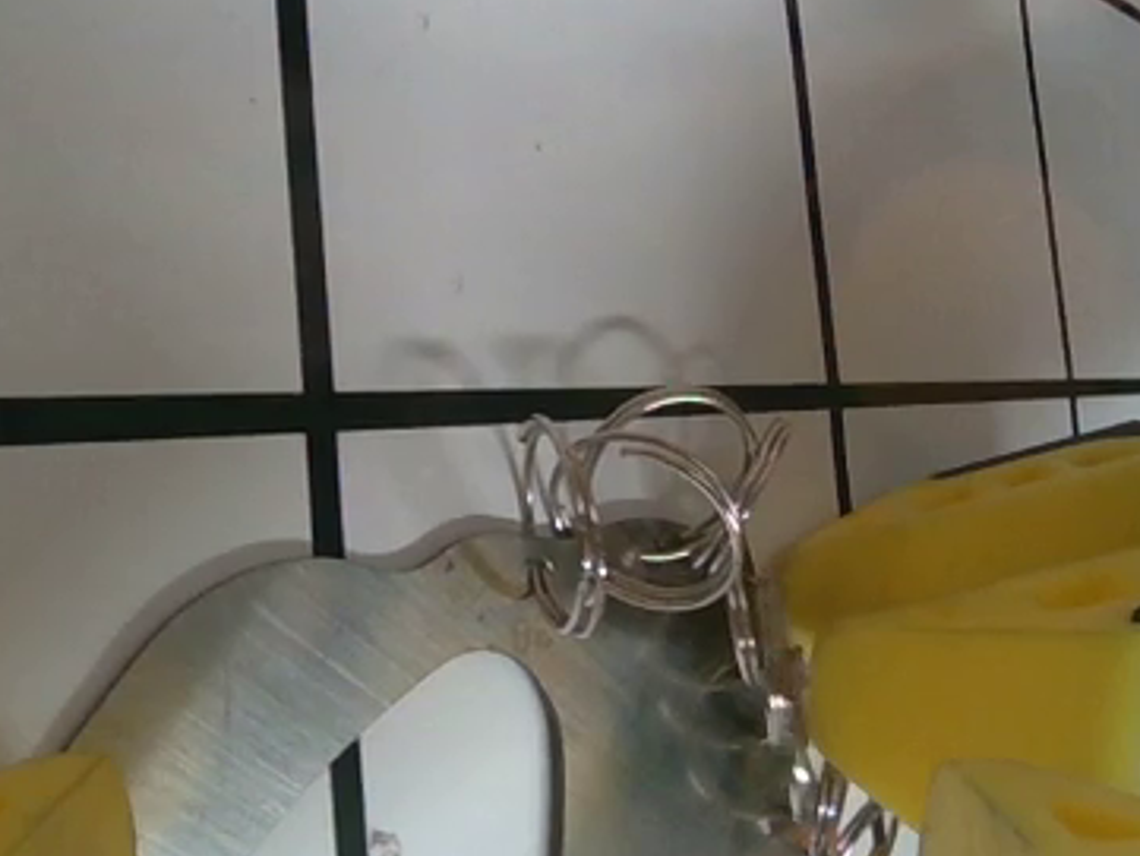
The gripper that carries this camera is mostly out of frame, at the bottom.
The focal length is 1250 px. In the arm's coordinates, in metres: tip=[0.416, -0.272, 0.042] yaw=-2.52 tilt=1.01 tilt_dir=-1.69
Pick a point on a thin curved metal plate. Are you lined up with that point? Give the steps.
Thin curved metal plate: at (273, 671)
Where the gripper would land if lowered straight down: (268, 780)
Offset right in the image ≈ 0.000 m
Offset up in the image ≈ 0.010 m
Image right, in the arm's axes = (cos(yaw), sin(yaw)) = (cos(-2.52), sin(-2.52)) = (-0.813, -0.582)
Image up, in the arm's axes = (-sin(yaw), cos(yaw)) = (0.582, -0.813)
Move = offset right × image right + offset up × image up = 0.000 × (-0.813, -0.582) + 0.010 × (0.582, -0.813) = (0.006, -0.008) m
Target = tip + move = (0.416, -0.272) + (0.006, -0.008) = (0.422, -0.280) m
Length of the move = √(0.006² + (-0.008)²) = 0.010 m
Lined up (within 0.02 m)? 0.010 < 0.02, so yes
